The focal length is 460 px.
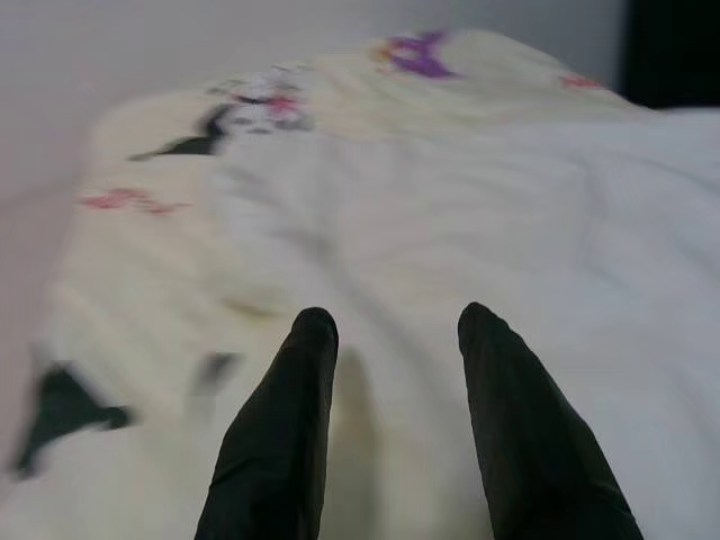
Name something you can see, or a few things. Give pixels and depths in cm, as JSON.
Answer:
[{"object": "cream sheet", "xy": [168, 191], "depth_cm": 47.3}]

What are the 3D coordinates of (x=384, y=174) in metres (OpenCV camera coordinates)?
(0.018, -0.077, 0.369)

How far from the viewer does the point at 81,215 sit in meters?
0.47

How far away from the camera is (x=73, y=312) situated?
0.35m

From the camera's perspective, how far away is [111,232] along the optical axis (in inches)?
17.08

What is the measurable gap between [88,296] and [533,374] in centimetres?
37.7

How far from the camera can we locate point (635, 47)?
2.828 feet

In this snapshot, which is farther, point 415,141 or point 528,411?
point 415,141

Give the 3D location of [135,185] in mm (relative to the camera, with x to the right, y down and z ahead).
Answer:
(-247, -94, 498)

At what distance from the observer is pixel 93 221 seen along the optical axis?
45.9 centimetres

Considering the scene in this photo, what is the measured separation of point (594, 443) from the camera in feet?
0.22

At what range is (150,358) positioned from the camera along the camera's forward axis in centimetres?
29.4

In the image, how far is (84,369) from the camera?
297 mm

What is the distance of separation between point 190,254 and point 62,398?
142mm

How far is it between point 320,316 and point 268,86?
570mm

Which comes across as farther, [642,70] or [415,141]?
[642,70]

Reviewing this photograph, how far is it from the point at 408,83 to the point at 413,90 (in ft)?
0.07
